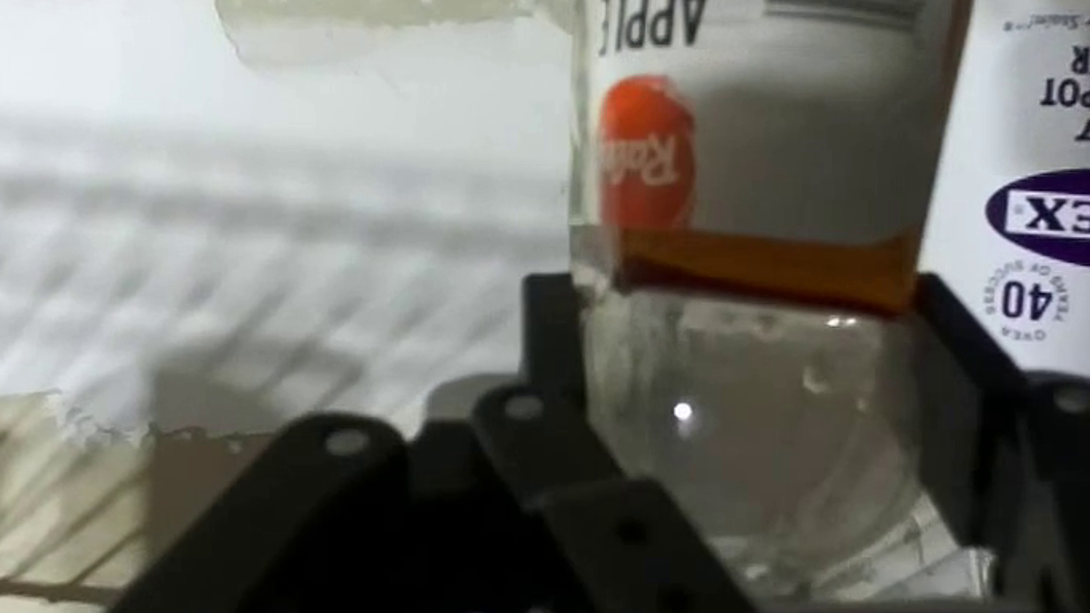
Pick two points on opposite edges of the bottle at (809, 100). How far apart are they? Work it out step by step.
Real size ≈ 4.6 cm
Edges: (576, 93), (944, 105)
Apparent size = sqrt((944 - 576)^2 + (105 - 93)^2) = 368 px
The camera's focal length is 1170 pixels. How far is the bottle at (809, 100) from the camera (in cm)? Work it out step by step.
Depth = focal length * real size / apparent size = 1170 * 4.6 / 368 = 14.6 cm
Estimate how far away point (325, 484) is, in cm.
10.8
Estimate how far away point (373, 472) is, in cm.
11.1
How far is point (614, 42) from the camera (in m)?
0.15
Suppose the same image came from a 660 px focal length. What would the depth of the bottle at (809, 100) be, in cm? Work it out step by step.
Depth = focal length * real size / apparent size = 660 * 4.6 / 368 = 8.2 cm
